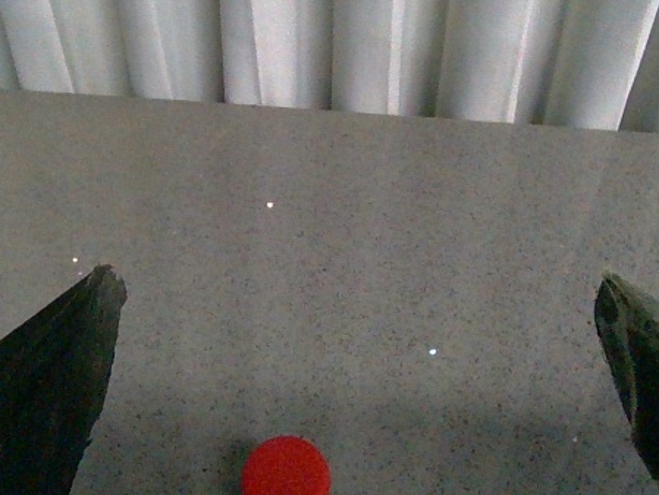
<question>Hey, is the small round red cap within 400 millimetres of your fingertips right now? True or false?</question>
<answer>true</answer>
